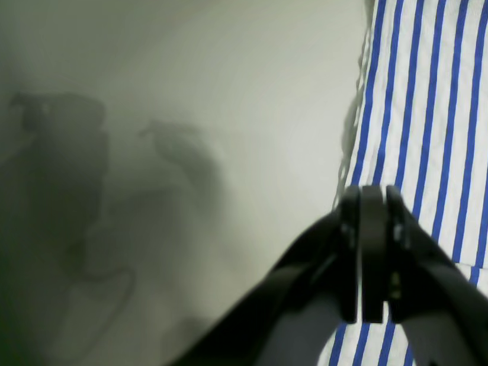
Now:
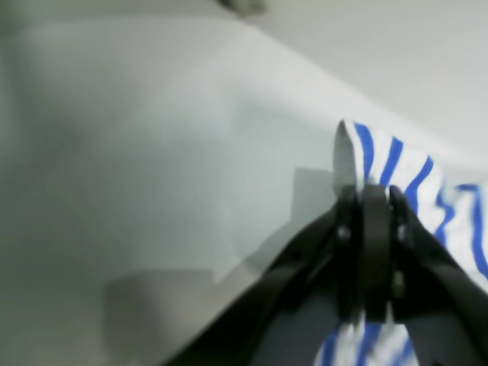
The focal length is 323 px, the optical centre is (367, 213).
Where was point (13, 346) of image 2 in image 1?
[215, 82]
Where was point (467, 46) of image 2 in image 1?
out of view
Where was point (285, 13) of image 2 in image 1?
out of view
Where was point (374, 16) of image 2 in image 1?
out of view
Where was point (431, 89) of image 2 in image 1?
out of view
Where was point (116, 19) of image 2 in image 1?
out of view
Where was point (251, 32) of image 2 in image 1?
out of view
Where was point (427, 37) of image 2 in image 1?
out of view
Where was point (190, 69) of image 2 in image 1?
out of view
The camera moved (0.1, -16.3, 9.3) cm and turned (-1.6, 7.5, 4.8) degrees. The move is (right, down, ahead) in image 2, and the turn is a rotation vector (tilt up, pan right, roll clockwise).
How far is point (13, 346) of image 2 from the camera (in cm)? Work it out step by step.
Same point in image 1: (215, 82)
Lens distortion: too large to triangulate
Depth by eye ~ 14.7 cm
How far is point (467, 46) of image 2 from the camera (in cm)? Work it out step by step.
Same point in image 1: out of view, so can't triangulate
Depth by eye ~ 18.1 cm
